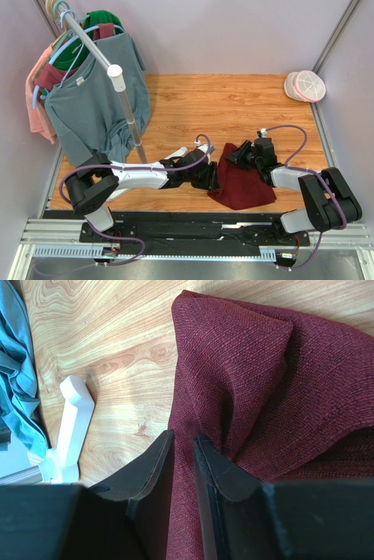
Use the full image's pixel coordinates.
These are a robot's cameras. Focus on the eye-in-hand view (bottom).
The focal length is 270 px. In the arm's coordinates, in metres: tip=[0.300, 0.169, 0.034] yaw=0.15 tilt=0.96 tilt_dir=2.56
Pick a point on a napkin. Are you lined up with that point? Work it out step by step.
Napkin: pixel (314, 382)
Where the gripper would land, going straight down: (194, 435)
Offset right in the picture ~ 0.059 m
Offset up in the picture ~ 0.038 m
Picture right, in the arm's axes = (cos(yaw), sin(yaw)) = (cos(0.15), sin(0.15)) = (0.989, 0.149)
Picture up, in the arm's axes = (-sin(yaw), cos(yaw)) = (-0.149, 0.989)
Move = offset right * picture right + offset up * picture up = 0.059 * (0.989, 0.149) + 0.038 * (-0.149, 0.989) = (0.053, 0.046) m
Target = tip + move = (0.300, 0.169) + (0.053, 0.046) = (0.353, 0.215) m
Distance to move = sqrt(0.053**2 + 0.046**2) = 0.070 m
Lined up (within 0.02 m)? 0.070 >= 0.02, so no
